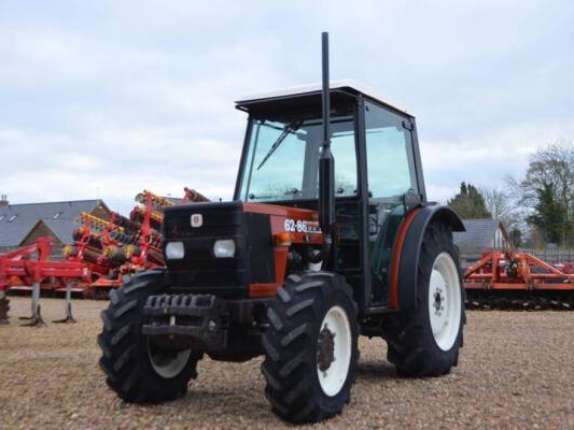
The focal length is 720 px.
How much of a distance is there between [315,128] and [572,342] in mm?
5119

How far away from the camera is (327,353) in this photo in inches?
197

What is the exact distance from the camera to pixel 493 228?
41345 millimetres

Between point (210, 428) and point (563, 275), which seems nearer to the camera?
point (210, 428)

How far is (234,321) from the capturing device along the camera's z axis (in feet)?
16.6

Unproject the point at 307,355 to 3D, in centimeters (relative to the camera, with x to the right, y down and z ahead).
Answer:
(13, 90, 457)

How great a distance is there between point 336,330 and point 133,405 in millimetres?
1606

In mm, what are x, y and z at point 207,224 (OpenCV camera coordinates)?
(-574, 66, 5161)

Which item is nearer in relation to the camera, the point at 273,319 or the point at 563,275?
the point at 273,319

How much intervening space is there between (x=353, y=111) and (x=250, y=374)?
2.65 metres

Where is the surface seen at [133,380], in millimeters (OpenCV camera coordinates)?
(-1110, 1192, 5166)

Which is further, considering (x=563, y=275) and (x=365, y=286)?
(x=563, y=275)

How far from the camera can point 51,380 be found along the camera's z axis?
6508mm

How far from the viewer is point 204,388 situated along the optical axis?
6141 millimetres

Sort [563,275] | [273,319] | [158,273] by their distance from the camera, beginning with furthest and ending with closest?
[563,275], [158,273], [273,319]

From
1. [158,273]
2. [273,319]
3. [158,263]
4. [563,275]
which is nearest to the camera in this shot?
[273,319]

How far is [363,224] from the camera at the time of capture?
19.6 ft

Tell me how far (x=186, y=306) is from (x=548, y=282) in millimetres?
11697

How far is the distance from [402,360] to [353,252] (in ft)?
3.72

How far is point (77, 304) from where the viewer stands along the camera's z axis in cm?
1755

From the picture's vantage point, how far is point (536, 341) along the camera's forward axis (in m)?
9.40

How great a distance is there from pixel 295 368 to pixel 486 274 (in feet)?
38.6

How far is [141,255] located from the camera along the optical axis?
1812cm
